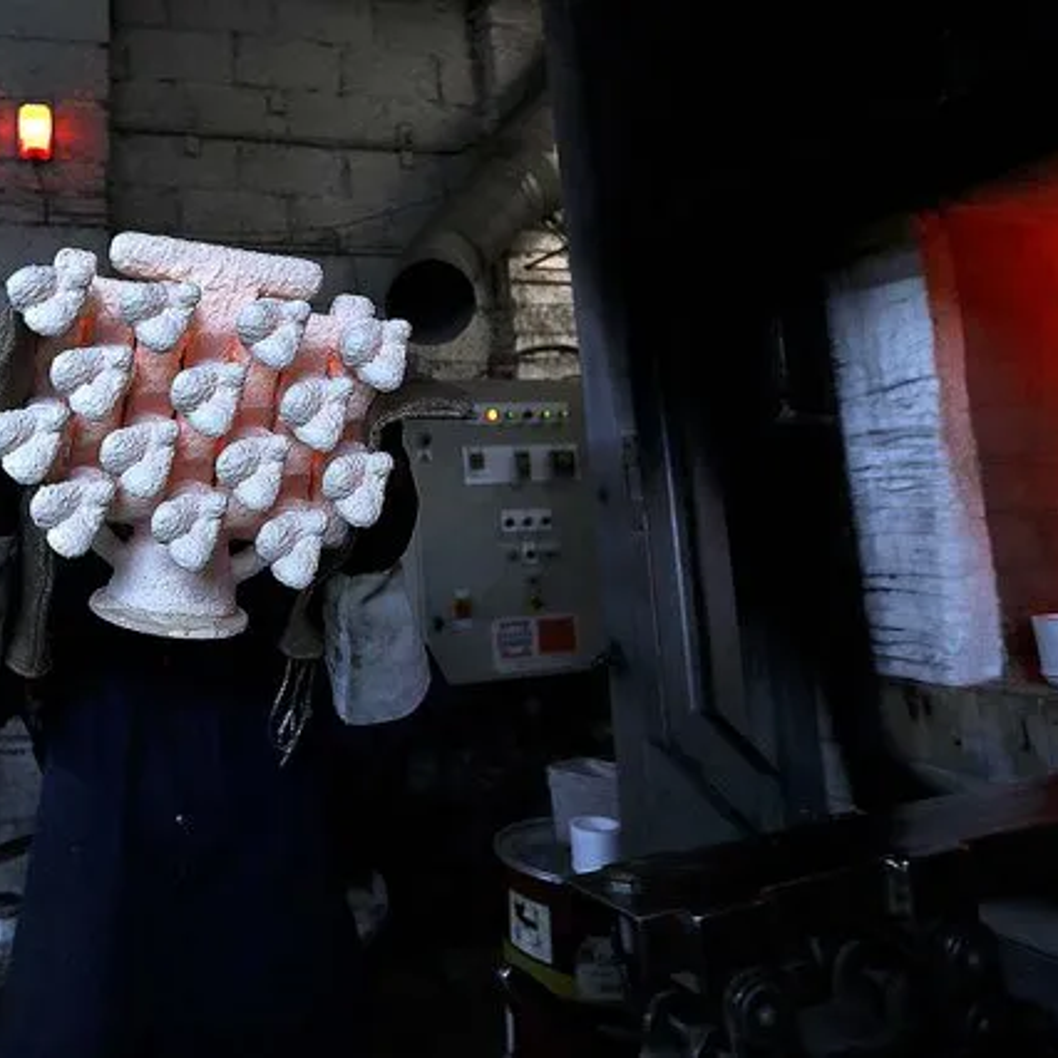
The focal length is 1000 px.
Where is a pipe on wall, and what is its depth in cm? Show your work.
Pixel: (480, 222)
Opposite edges: (413, 339), (545, 68)
Size in pixels = √((545 - 413)² + (339 - 68)²) = 301 px
True size ≈ 89.4 cm
Distance from the camera = focal length × true size / size in pixels = 1000 × 89.4 / 301 = 297.0 cm
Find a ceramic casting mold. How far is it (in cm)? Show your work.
Pixel: (197, 425)
Opposite edges: (83, 252), (296, 584)
Size in pixels = √((296 - 83)² + (584 - 252)²) = 394 px
True size ≈ 34.8 cm
Distance from the camera = focal length × true size / size in pixels = 1000 × 34.8 / 394 = 88.3 cm
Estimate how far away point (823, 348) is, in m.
1.474
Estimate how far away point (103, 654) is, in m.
1.191
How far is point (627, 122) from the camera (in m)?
1.692
